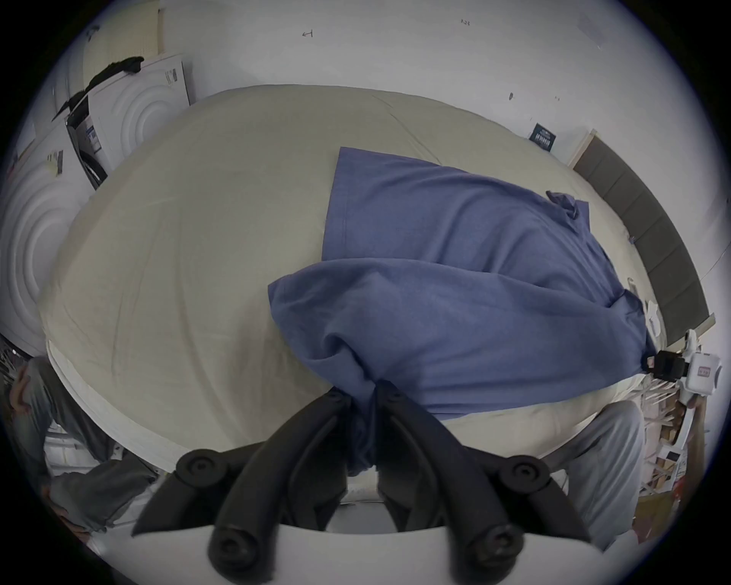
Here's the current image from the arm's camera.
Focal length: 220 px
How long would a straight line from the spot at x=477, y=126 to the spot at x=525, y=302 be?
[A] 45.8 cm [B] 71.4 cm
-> [B] 71.4 cm
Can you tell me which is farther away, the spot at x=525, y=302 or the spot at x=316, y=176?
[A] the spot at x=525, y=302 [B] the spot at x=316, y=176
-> [B] the spot at x=316, y=176
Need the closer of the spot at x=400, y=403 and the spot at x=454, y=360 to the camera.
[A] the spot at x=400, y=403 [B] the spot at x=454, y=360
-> [A] the spot at x=400, y=403
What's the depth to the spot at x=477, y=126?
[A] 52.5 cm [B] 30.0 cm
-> [A] 52.5 cm
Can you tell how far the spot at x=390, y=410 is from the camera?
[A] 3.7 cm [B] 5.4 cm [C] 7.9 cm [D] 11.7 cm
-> [C] 7.9 cm
